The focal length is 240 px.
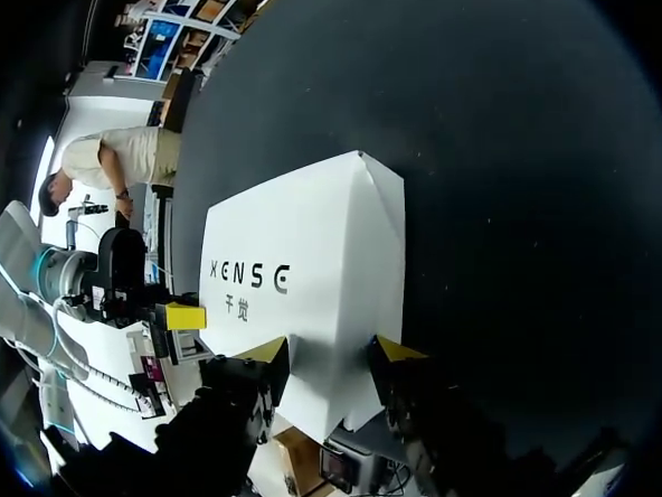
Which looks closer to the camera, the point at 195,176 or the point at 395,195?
the point at 395,195

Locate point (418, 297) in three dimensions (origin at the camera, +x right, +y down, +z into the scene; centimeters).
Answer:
(4.7, 2.6, 11.8)

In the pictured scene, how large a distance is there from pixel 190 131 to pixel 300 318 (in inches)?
27.05

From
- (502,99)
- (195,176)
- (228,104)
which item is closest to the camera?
(502,99)

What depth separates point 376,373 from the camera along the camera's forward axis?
92mm

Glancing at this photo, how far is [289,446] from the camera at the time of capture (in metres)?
0.776

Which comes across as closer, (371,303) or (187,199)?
(371,303)

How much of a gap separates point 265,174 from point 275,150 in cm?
2.6

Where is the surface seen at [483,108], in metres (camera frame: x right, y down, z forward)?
(0.081, -0.077, 0.090)

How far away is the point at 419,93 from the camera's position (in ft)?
0.378

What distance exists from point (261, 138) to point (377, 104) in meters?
0.150

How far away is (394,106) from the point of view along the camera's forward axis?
0.419ft

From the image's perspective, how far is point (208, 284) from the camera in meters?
0.200

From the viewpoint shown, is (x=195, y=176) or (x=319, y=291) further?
(x=195, y=176)

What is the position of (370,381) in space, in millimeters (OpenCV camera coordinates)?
(20, 66, 104)

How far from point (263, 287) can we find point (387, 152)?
0.109 m

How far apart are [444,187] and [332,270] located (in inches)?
2.83

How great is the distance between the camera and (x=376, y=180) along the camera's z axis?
10.6 cm

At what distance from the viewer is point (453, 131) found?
0.104m

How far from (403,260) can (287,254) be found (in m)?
0.060

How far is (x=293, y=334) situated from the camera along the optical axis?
0.109 m

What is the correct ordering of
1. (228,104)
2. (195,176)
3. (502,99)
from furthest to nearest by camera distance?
(195,176), (228,104), (502,99)

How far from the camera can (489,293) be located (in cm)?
9.3
